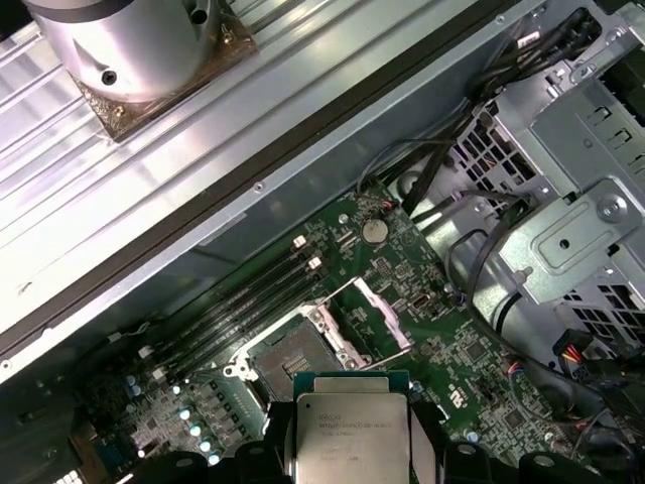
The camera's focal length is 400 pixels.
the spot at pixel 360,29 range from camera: 37.1 cm
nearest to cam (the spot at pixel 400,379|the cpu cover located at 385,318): the spot at pixel 400,379
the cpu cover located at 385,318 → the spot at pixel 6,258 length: 34.4 cm
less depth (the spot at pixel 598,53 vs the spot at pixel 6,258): the spot at pixel 598,53
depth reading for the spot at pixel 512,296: 32.2 cm
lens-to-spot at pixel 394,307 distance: 31.9 cm
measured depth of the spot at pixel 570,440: 29.9 cm
